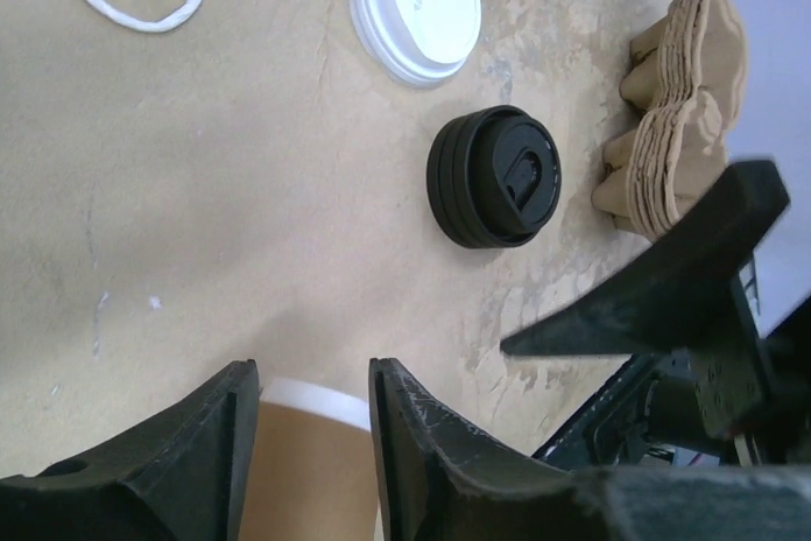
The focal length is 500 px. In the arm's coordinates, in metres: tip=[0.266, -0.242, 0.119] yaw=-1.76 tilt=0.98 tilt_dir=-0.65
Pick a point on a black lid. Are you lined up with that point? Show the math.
Black lid: pixel (493, 175)
Where the gripper would land if it went straight down: (199, 338)
Error right in the image ≈ 0.156 m
Error up in the image ≈ 0.090 m
Image right, in the arm's axes = (cos(yaw), sin(yaw)) = (cos(-1.76), sin(-1.76)) = (-0.188, -0.982)
Image up, in the arm's axes = (-sin(yaw), cos(yaw)) = (0.982, -0.188)
Move = error right × image right + error up × image up = 0.156 × (-0.188, -0.982) + 0.090 × (0.982, -0.188) = (0.059, -0.170) m
Target = tip + move = (0.266, -0.242) + (0.059, -0.170) = (0.325, -0.412) m
Distance to move = √(0.059² + (-0.170)²) = 0.180 m
Lined up (within 0.02 m)? 0.180 ≥ 0.02, so no
